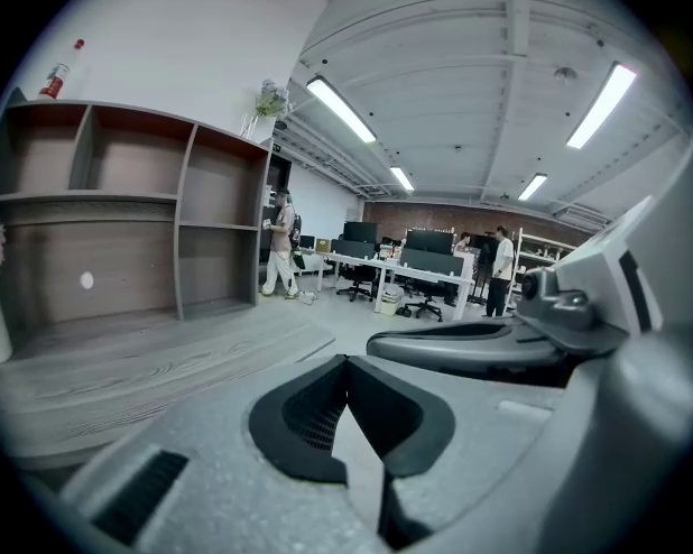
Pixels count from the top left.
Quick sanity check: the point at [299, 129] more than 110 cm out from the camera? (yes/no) yes
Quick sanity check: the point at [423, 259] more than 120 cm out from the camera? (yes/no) yes
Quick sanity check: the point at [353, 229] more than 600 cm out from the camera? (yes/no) no
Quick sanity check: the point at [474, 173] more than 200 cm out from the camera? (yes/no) yes
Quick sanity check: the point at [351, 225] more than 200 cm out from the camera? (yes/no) yes
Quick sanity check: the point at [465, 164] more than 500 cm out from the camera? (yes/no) no
